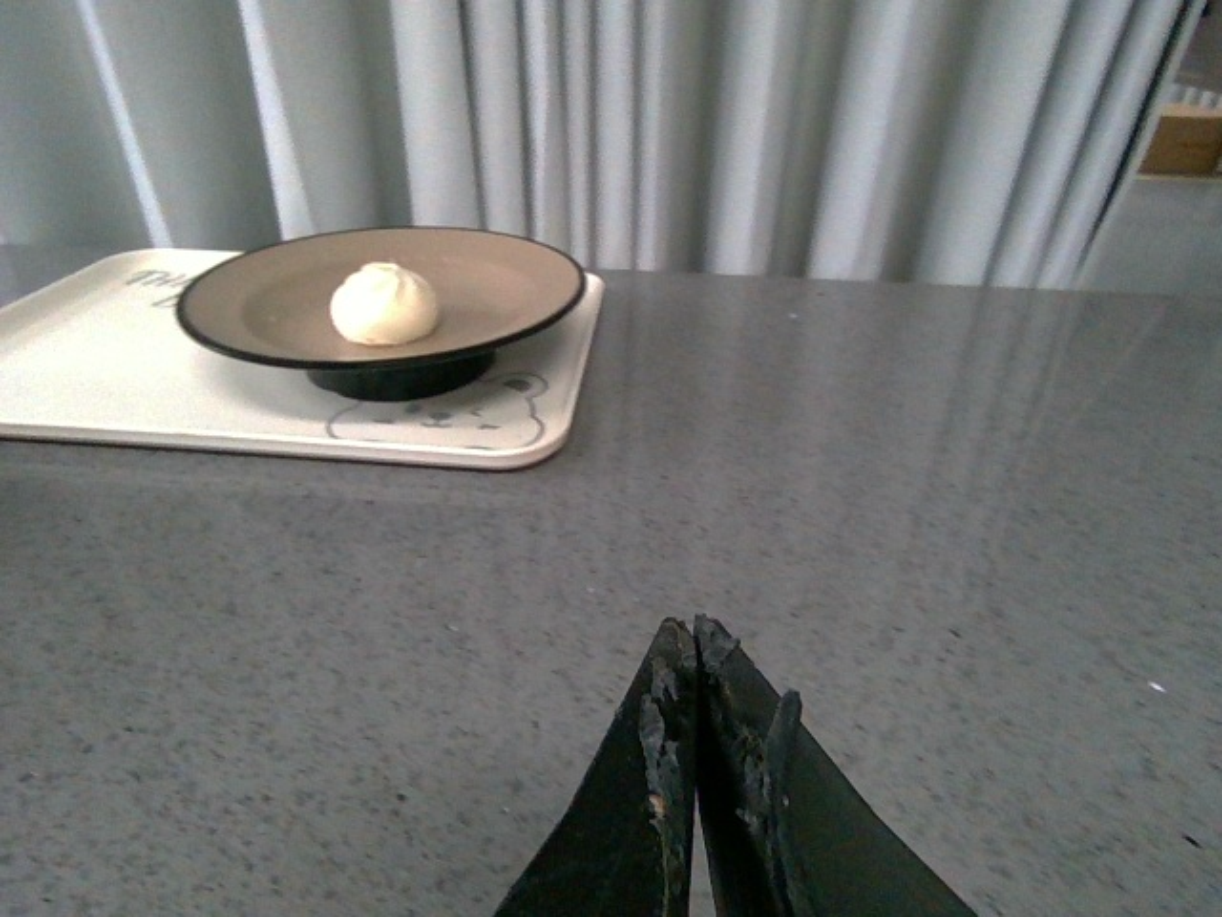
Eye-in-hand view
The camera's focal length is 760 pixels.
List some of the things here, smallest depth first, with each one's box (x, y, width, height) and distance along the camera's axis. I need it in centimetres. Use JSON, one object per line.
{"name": "brown plate", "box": [178, 227, 406, 165], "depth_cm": 44.7}
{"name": "white tray", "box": [0, 248, 603, 222], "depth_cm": 48.1}

